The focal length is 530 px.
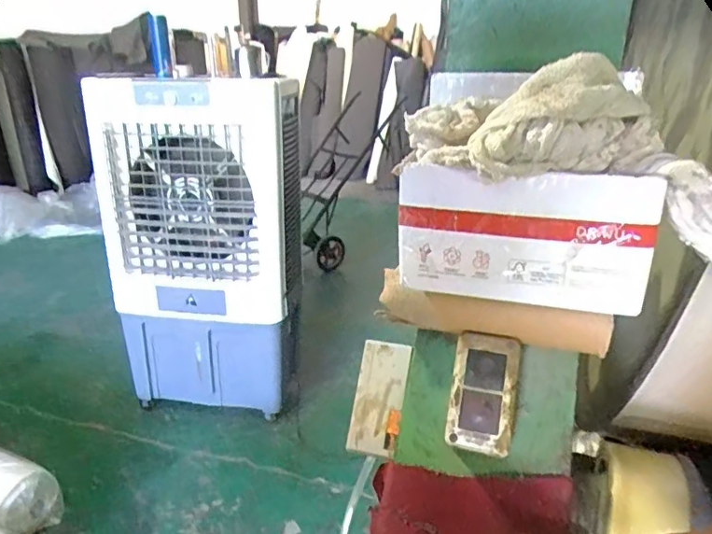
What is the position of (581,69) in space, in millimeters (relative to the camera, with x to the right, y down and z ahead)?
(130, -114, 315)

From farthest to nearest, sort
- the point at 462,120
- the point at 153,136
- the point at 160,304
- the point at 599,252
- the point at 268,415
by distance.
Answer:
the point at 268,415, the point at 160,304, the point at 153,136, the point at 462,120, the point at 599,252

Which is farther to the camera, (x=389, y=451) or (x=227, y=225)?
(x=227, y=225)

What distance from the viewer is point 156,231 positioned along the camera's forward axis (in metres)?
2.162

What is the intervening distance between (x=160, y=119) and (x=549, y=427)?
73.54 inches

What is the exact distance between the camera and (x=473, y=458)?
383 millimetres

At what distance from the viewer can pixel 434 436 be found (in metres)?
0.394

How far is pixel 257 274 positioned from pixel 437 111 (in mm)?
1875

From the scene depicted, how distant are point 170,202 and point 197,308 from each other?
46.2 centimetres

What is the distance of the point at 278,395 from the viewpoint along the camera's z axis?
7.981 feet

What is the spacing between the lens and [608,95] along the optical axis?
31.0 centimetres

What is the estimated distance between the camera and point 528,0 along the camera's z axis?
0.374 meters

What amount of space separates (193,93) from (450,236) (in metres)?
1.623

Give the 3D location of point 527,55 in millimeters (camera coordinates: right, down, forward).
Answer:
(122, -151, 387)

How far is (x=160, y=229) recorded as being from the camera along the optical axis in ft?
6.971

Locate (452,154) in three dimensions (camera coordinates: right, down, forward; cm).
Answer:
(5.8, -6.8, 32.7)

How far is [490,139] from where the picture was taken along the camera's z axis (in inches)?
12.02

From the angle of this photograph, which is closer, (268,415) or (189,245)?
(189,245)

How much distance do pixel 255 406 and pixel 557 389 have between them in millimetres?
2247

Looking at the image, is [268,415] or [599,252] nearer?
[599,252]

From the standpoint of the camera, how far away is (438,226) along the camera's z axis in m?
0.348

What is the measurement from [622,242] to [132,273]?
86.28 inches

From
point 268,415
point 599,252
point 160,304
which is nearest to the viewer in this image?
point 599,252
